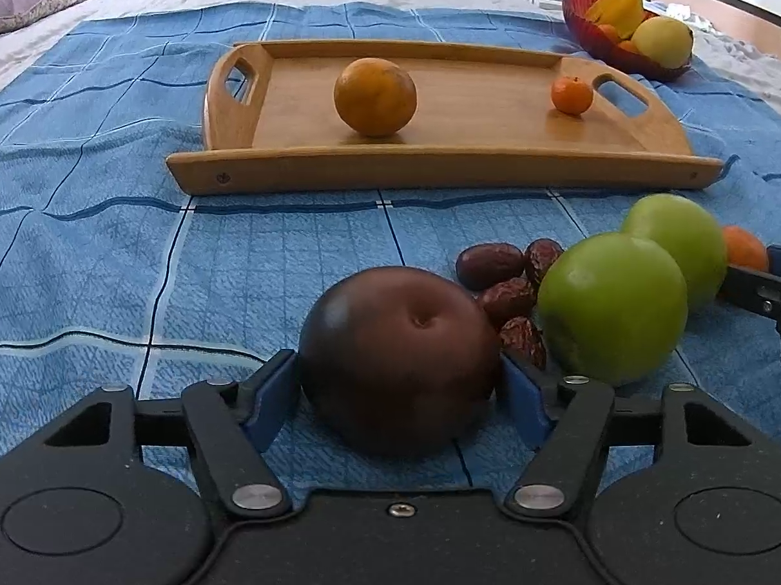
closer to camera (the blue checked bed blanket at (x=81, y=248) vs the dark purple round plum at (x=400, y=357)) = dark purple round plum
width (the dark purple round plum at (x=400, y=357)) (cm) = 5.8
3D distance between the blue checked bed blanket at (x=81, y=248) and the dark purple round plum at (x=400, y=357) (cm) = 18.3
